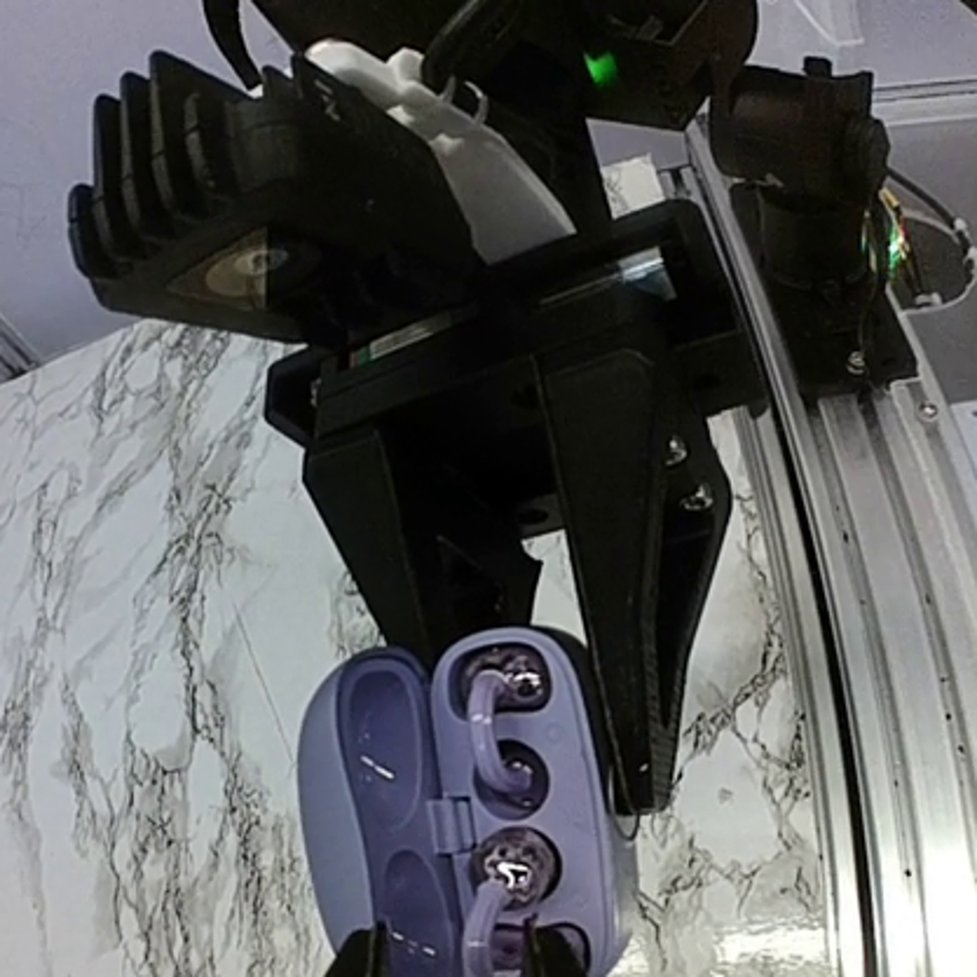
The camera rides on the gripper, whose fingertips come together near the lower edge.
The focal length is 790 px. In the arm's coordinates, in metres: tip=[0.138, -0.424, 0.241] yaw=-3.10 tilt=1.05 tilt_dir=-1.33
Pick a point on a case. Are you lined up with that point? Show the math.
Case: at (387, 844)
Where the gripper would land if it went straight down: (498, 971)
Offset right in the picture ~ -0.016 m
Offset up in the picture ~ 0.020 m
Picture right, in the arm's axes = (cos(yaw), sin(yaw)) = (cos(-3.10), sin(-3.10)) = (-0.999, -0.042)
Picture up, in the arm's axes = (-sin(yaw), cos(yaw)) = (0.042, -0.999)
Move = offset right * picture right + offset up * picture up = -0.016 * (-0.999, -0.042) + 0.020 * (0.042, -0.999) = (0.017, -0.019) m
New position = tip + move = (0.138, -0.424) + (0.017, -0.019) = (0.155, -0.443) m
Length of the move = sqrt(0.017**2 + (-0.019)**2) = 0.025 m
Lined up (within 0.02 m)? 0.025 >= 0.02, so no
